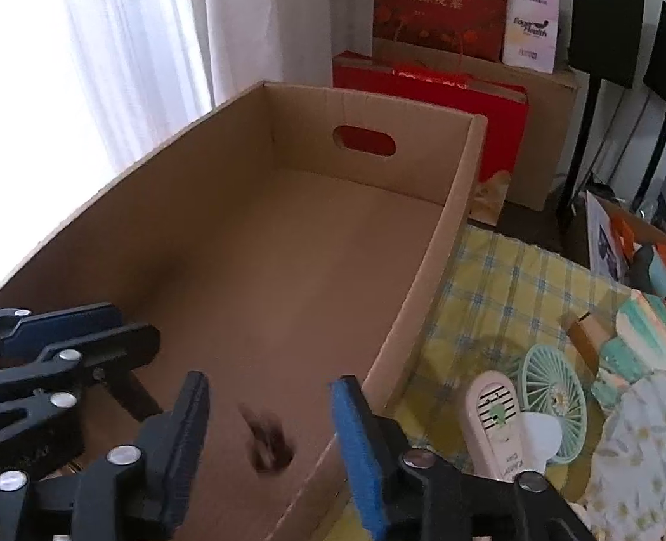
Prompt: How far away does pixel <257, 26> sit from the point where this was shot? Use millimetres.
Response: About 331 mm.

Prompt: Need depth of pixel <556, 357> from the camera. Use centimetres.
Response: About 23.7 cm.

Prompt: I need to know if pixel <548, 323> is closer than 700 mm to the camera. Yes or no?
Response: Yes.

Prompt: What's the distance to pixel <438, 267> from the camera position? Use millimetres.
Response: About 186 mm.

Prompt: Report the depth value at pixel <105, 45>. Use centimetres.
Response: About 27.5 cm.

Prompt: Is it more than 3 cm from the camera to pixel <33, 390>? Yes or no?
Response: Yes.

